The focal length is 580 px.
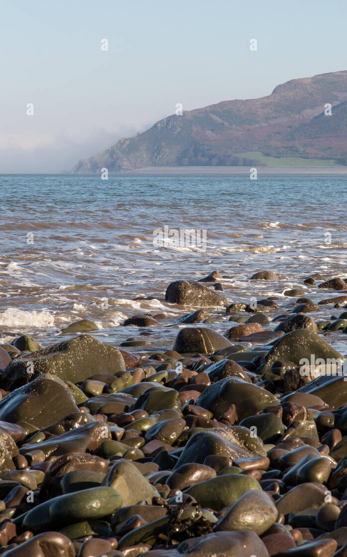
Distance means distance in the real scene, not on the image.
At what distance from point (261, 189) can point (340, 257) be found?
152 ft

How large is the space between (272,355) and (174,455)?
2727 mm

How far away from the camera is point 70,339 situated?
6.70 m

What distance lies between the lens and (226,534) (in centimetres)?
293

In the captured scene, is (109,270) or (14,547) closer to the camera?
(14,547)

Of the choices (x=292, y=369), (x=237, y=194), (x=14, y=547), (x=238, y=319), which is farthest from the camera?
(x=237, y=194)

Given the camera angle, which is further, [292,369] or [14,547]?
[292,369]

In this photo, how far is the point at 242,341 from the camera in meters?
8.41

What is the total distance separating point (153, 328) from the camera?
30.9ft

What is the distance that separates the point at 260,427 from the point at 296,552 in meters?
1.94

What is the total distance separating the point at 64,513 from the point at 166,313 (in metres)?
7.17

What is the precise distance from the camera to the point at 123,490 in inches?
137

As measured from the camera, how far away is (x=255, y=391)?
17.6 feet

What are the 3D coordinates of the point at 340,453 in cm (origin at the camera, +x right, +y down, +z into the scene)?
(126, 132, 436)

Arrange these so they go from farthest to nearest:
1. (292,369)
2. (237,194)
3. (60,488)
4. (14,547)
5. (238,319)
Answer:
(237,194) > (238,319) > (292,369) > (60,488) > (14,547)

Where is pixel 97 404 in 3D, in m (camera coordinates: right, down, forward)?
(-0.72, 1.20, 5.53)

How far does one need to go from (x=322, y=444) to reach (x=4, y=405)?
286 centimetres

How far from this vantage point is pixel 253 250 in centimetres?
1791

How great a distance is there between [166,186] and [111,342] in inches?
2493

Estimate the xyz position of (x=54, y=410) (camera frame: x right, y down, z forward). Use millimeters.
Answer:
(-1059, 1180, 5204)

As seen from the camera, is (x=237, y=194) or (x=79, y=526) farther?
(x=237, y=194)

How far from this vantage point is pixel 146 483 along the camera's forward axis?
3.61m

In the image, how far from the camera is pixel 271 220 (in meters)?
26.1
